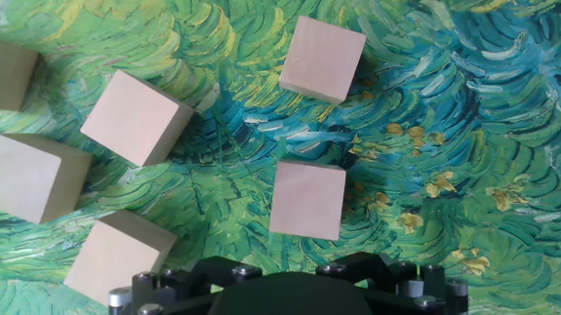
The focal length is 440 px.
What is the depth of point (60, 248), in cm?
41.9
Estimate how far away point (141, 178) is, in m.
0.421
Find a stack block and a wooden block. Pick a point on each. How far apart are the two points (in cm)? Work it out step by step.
Stack block: at (8, 60), depth ≈ 38.2 cm
Wooden block: at (34, 173), depth ≈ 36.1 cm
Gap across the image ≈ 10.1 cm
Depth gap = 38.2 - 36.1 = 2.1 cm
Distance = √(gap across the image² + depth gap²) = √(10.1² + 2.1²) = 10.3 cm
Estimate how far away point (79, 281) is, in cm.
36.2
